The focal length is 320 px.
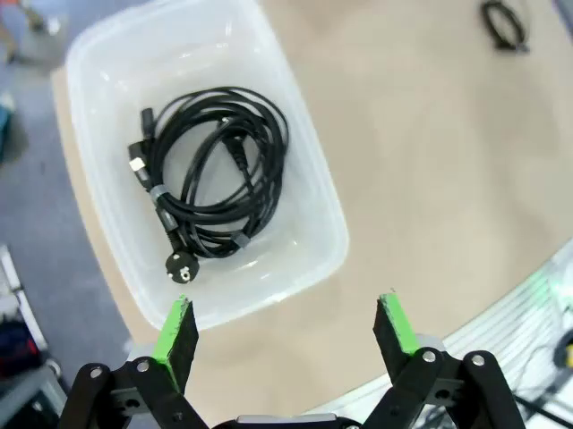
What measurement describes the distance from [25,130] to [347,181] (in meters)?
1.481

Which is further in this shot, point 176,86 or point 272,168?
point 176,86

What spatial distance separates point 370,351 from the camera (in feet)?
1.422

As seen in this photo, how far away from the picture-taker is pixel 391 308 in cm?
12.3

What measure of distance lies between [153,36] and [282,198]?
9.97 inches

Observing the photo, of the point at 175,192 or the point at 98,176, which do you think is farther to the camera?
the point at 175,192

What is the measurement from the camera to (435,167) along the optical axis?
0.445 meters

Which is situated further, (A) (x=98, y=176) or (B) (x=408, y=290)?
(B) (x=408, y=290)

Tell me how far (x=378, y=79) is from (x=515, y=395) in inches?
36.71

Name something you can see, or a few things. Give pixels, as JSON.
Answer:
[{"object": "cable", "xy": [506, 21]}]

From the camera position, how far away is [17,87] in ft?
3.551

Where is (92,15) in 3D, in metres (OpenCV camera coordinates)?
(-0.916, -0.984, 1.134)

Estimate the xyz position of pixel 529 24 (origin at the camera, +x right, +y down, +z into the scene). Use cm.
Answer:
(57.0, -45.8, 49.3)

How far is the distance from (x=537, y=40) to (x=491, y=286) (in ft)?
1.900

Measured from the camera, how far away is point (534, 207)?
48.7 cm

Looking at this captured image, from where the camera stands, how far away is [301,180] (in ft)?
1.132

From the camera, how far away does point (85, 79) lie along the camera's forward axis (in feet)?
0.912

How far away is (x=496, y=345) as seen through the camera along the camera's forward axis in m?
0.651
